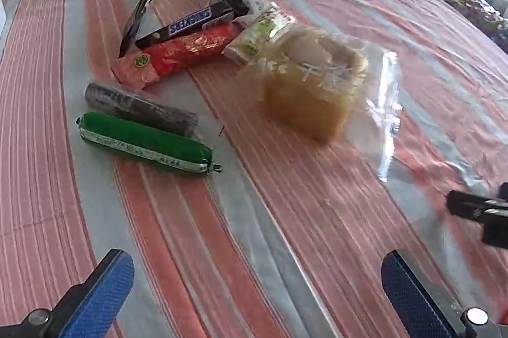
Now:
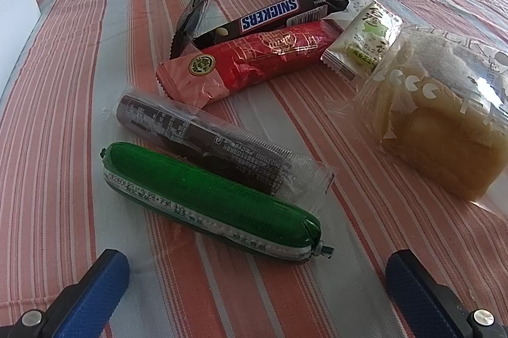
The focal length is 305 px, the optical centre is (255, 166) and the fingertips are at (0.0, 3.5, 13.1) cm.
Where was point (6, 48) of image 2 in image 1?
out of view
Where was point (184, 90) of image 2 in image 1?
[130, 78]
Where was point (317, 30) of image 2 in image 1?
[224, 31]
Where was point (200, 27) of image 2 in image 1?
[140, 31]
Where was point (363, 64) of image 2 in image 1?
[254, 54]
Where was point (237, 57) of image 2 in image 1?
[164, 55]
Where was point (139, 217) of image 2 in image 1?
[104, 158]
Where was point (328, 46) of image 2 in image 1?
[229, 43]
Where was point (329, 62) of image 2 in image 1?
[228, 54]
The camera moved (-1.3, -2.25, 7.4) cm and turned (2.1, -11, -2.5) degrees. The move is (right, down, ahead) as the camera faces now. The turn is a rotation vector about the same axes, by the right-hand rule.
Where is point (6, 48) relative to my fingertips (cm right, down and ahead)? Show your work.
Match in image 1: out of view, so can't triangulate
Estimated depth ≈ 18.5 cm
Right of the camera ≈ -21.9 cm
Down from the camera ≈ -10.4 cm
Offset = (right, down, depth) - fingertips = (-21.9, -10.4, 18.5) - (0.0, 3.5, 13.1) = (-21.9, -13.9, 5.4) cm
If I closed now, would that point be between the fingertips? no
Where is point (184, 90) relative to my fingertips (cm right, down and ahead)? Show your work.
Match in image 1: (130, 78)
Lens distortion: too large to triangulate
Estimated depth ≈ 13.9 cm
Right of the camera ≈ -3.3 cm
Down from the camera ≈ -3.6 cm
Offset = (right, down, depth) - fingertips = (-3.3, -3.6, 13.9) - (0.0, 3.5, 13.1) = (-3.3, -7.1, 0.8) cm
If I closed now, would that point be between the fingertips? no
